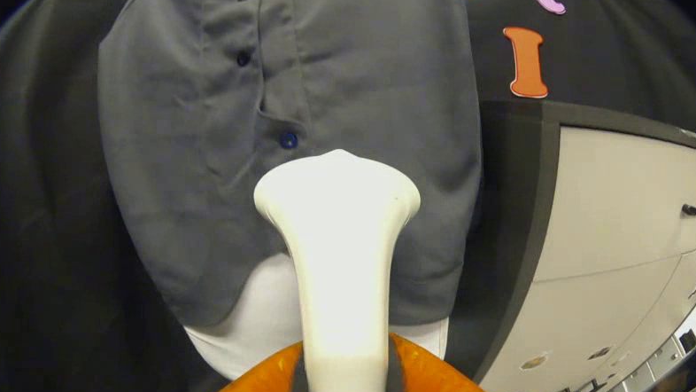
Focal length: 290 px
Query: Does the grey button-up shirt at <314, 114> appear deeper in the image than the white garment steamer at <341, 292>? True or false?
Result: True.
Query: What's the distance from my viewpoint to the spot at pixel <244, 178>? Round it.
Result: The spot at pixel <244, 178> sits about 25 cm away.
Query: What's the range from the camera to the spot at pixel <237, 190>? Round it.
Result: 26 cm, roughly.
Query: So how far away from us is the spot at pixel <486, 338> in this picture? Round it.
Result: 26 cm.
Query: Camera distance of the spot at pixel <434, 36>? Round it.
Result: The camera is 21 cm from the spot at pixel <434, 36>.
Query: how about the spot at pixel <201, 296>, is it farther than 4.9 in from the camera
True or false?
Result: True.
